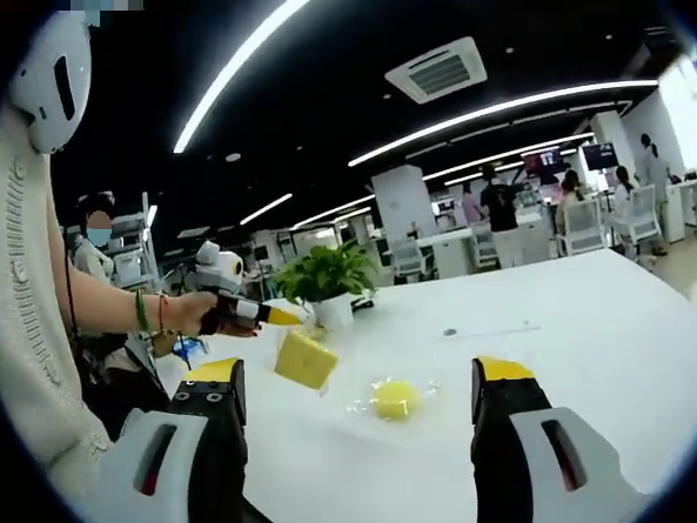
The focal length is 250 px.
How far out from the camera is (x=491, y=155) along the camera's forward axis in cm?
475.8

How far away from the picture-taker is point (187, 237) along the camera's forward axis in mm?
5201

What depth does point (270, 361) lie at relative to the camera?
2.438 ft

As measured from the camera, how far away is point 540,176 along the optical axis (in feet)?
7.92

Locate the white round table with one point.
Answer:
(591,328)

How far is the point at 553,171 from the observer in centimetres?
227.4

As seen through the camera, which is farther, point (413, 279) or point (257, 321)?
point (413, 279)

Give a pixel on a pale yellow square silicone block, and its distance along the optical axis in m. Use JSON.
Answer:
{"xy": [306, 360], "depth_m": 0.353}

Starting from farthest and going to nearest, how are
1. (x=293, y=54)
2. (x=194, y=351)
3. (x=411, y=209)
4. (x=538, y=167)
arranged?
(x=411, y=209) → (x=538, y=167) → (x=293, y=54) → (x=194, y=351)

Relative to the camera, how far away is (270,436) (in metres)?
0.37

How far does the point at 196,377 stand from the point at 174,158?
3.61 m

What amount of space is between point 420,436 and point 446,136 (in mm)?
5518

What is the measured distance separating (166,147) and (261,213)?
329.4 cm

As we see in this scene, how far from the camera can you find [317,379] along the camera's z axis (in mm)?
348

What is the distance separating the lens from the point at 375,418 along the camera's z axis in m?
0.37

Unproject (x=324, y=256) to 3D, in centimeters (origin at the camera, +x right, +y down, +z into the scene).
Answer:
(-8.2, -1.6, 86.8)

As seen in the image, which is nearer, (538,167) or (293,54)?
(293,54)

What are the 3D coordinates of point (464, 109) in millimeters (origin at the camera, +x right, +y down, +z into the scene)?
(1822, -2389, 3076)

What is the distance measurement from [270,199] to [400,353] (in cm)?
533.7
